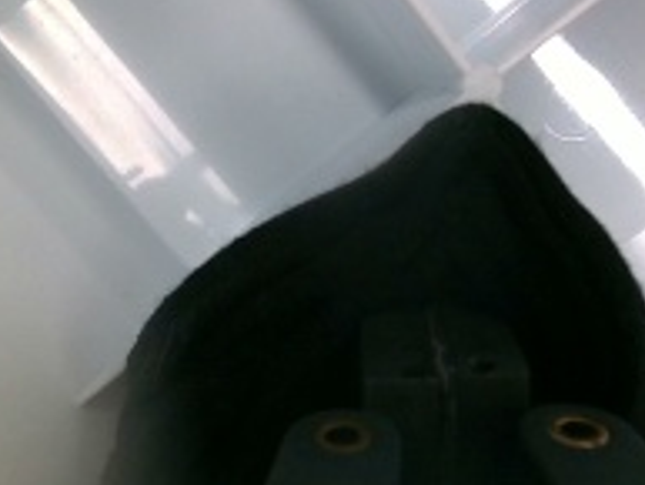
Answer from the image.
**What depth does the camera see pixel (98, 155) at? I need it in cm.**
About 13.3 cm.

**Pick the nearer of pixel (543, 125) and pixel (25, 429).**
Pixel (25, 429).

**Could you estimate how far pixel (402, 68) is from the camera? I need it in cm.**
About 11.9 cm.

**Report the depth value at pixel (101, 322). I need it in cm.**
About 10.1 cm.

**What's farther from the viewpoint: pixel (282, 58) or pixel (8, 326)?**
Pixel (282, 58).

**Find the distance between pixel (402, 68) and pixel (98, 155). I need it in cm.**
About 5.6 cm.

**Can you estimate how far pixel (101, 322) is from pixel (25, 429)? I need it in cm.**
About 2.7 cm.

